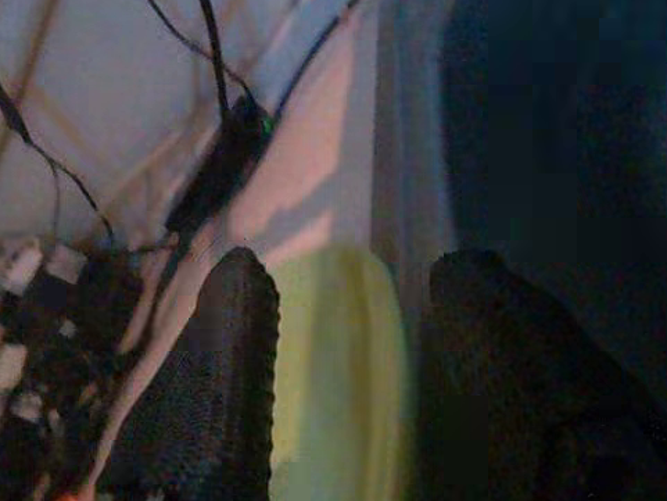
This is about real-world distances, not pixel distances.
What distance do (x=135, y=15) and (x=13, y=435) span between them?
34.1 centimetres

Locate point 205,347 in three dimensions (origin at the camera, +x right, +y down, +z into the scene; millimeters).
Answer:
(-17, 13, 74)

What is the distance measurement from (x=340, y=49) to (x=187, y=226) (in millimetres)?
212

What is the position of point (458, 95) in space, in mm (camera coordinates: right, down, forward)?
(55, -69, 249)

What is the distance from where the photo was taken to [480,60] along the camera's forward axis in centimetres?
26.6

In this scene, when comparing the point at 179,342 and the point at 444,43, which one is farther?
the point at 444,43

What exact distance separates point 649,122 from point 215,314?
30.5cm

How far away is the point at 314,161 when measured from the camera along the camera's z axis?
32.4 centimetres

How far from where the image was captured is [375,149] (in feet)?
0.830

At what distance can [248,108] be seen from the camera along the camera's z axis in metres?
0.448

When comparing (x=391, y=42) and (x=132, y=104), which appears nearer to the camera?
(x=391, y=42)

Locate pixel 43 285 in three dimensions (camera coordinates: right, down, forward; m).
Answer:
(-0.294, 0.035, 0.559)

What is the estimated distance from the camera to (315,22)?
42.3 cm

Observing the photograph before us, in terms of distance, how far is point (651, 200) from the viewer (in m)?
0.288

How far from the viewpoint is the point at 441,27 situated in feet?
0.890

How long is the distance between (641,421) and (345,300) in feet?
0.432

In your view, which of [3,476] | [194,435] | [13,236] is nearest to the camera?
[194,435]

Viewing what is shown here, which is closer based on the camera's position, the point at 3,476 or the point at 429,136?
the point at 429,136

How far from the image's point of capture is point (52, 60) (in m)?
0.446

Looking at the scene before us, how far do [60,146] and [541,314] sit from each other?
1.757 feet

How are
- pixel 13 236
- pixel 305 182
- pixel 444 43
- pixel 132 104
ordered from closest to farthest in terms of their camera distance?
pixel 444 43 < pixel 305 182 < pixel 132 104 < pixel 13 236

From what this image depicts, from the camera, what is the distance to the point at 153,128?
500 millimetres

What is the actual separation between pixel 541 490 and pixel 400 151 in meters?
0.177
